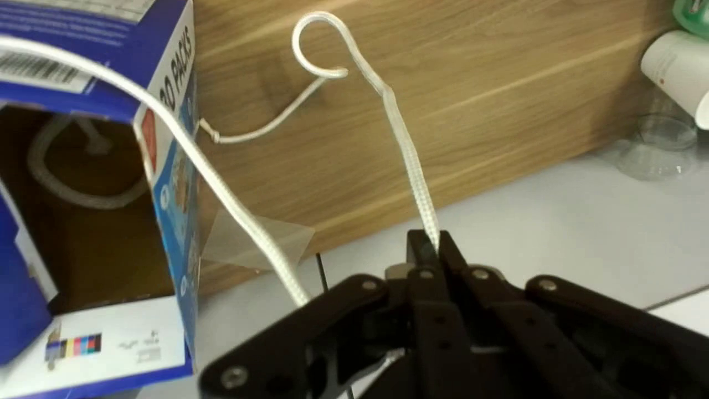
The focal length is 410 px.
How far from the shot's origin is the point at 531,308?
102 millimetres

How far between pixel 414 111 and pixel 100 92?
0.35m

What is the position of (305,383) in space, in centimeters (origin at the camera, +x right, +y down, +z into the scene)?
(-1.1, 4.0, 8.9)

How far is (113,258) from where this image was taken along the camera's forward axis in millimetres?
399

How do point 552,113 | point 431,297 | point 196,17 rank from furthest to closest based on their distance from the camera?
1. point 552,113
2. point 196,17
3. point 431,297

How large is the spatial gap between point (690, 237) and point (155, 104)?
64.1 centimetres

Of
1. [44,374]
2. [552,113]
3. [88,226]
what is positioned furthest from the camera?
[552,113]

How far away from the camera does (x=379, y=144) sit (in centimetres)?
50.8

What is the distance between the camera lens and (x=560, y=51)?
0.48 m

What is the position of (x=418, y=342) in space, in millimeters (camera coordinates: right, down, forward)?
(14, 31, 89)

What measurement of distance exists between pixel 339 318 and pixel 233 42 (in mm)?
363

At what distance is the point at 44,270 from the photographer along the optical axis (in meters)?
0.33

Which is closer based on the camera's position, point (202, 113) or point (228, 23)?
point (228, 23)

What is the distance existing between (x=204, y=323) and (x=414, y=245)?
52.6cm

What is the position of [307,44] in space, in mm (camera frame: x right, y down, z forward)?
(-50, -160, 411)

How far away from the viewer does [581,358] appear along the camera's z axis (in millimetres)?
83

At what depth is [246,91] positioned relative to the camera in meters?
0.43

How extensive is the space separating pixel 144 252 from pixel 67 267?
0.211ft

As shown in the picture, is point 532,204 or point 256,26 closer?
point 256,26

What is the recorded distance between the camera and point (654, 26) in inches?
18.98

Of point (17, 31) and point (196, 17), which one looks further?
point (196, 17)

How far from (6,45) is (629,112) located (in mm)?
656

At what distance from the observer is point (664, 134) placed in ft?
1.83
